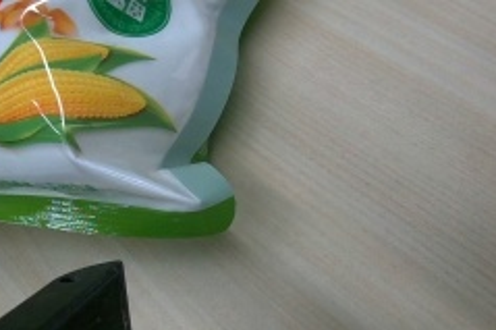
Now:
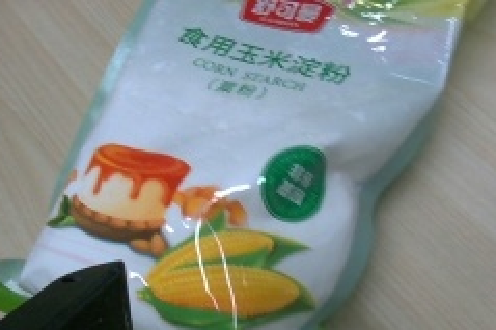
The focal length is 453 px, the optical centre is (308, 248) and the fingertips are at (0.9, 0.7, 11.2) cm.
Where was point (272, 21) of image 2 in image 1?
out of view
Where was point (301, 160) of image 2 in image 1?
out of view
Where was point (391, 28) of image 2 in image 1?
out of view
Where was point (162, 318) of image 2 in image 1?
out of view
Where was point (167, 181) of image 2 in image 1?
out of view
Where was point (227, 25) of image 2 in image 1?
out of view
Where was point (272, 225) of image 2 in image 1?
[110, 38]
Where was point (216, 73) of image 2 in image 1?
out of view
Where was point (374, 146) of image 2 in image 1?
out of view
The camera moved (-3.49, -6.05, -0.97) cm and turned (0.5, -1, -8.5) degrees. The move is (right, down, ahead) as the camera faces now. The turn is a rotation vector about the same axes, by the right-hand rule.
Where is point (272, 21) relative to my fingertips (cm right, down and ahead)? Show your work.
Same point in image 1: out of view, so can't triangulate
Depth ≈ 18.2 cm
Right of the camera = (x − centre x) × depth / focal length = (272 − 308) × 18.2 / 453 = -1.4 cm
Down from the camera = (y − centre y) × depth / focal length = (21 − 248) × 18.2 / 453 = -9.1 cm
Offset = (right, down, depth) − fingertips = (-1.4, -9.1, 18.2) − (0.9, 0.7, 11.2) = (-2.3, -9.8, 7.0) cm
Would the fingertips close on that exact spot? no
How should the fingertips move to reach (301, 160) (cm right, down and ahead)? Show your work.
Same point in image 1: out of view, so can't triangulate
Depth ≈ 14.2 cm
Right of the camera = (x − centre x) × depth / focal length = (301 − 308) × 14.2 / 453 = -0.2 cm
Down from the camera = (y − centre y) × depth / focal length = (160 − 248) × 14.2 / 453 = -2.8 cm
Offset = (right, down, depth) − fingertips = (-0.2, -2.8, 14.2) − (0.9, 0.7, 11.2) = (-1.1, -3.5, 3.0) cm
Would the fingertips close on that exact spot? no
